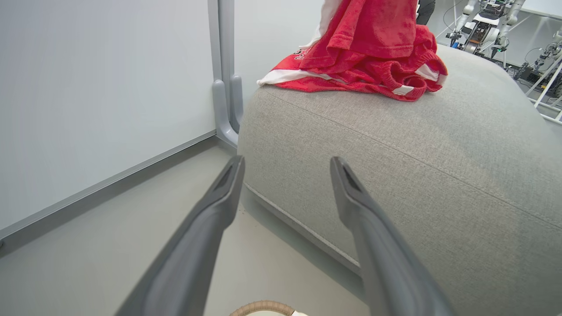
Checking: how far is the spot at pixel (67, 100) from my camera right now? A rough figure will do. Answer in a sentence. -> The estimated depth of the spot at pixel (67, 100) from the camera is 378 mm.
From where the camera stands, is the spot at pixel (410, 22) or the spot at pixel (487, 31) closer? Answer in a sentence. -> The nearer to the camera, of the spot at pixel (410, 22) and the spot at pixel (487, 31), is the spot at pixel (410, 22).
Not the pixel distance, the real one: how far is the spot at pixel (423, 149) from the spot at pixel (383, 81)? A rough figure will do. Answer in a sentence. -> From the spot at pixel (423, 149) to the spot at pixel (383, 81) it is 121 mm.
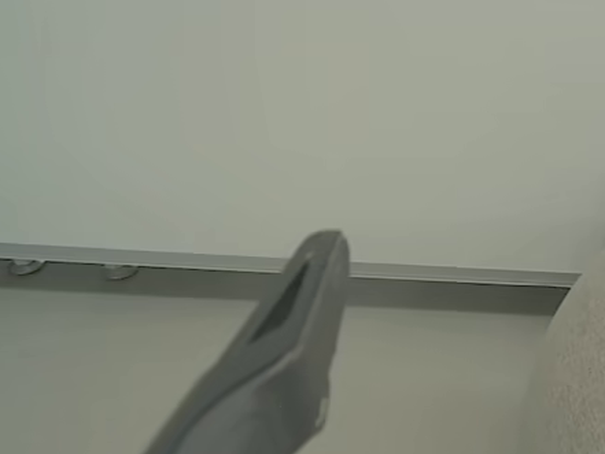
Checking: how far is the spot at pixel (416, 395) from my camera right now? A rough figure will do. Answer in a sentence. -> The estimated depth of the spot at pixel (416, 395) from the camera is 673 mm.
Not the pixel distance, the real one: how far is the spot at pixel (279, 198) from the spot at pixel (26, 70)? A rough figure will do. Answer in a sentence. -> From the spot at pixel (279, 198) to the spot at pixel (26, 70) it is 247 mm.
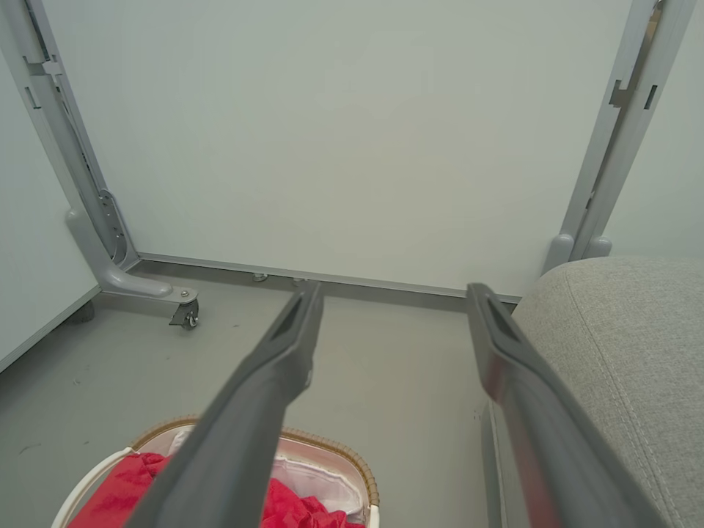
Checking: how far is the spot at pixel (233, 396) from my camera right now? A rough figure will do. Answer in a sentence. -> The estimated depth of the spot at pixel (233, 396) from the camera is 71 mm.
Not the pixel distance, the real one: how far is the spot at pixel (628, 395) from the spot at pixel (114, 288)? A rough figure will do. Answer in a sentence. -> From the spot at pixel (628, 395) to the spot at pixel (114, 288) it is 920 mm.
